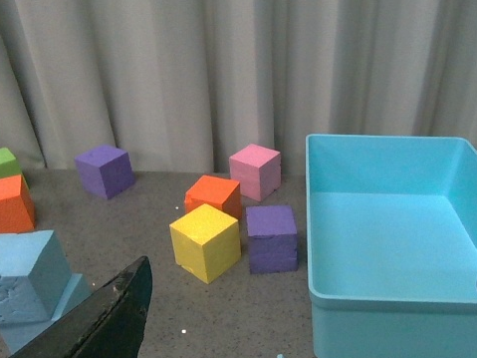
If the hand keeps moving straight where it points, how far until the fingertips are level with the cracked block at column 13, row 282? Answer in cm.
16.1 cm
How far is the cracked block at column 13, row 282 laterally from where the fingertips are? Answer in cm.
left 22.4 cm
